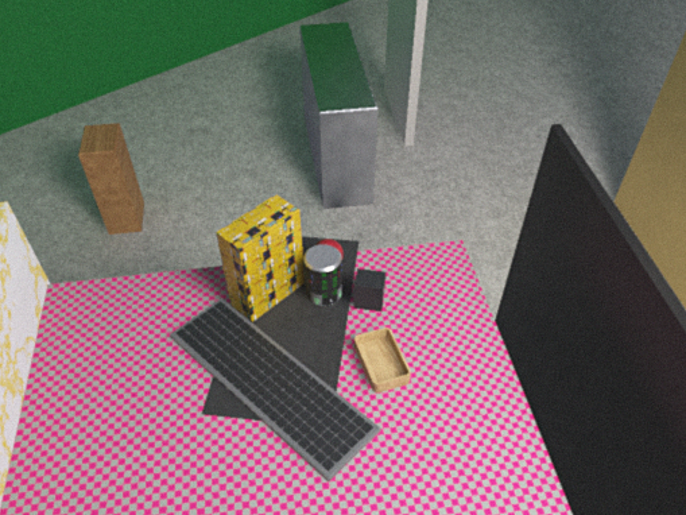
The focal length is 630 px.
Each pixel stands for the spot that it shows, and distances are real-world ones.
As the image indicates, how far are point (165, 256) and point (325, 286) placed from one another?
4.526 ft

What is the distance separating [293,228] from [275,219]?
0.156ft

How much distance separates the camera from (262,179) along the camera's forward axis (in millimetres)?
2778

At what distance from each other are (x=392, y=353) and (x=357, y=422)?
17.2 cm

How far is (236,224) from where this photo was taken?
1.150m

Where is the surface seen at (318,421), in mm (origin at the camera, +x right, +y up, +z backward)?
(-43, -285, -1074)

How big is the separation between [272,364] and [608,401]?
61.4 centimetres

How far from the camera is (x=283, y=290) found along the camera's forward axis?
4.191 feet

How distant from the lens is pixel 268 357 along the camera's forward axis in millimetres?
1169

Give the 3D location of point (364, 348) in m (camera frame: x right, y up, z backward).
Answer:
(0.041, -0.176, -1.201)

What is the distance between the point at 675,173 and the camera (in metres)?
2.251

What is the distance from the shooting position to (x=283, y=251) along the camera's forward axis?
3.964 ft

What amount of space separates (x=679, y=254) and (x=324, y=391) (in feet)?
5.627

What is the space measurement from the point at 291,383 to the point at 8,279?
544 millimetres

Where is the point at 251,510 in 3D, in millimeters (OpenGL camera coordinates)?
(-147, -404, -980)

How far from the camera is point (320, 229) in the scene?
2.553 m

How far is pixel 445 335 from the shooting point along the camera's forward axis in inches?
48.34

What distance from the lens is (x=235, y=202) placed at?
2670 mm
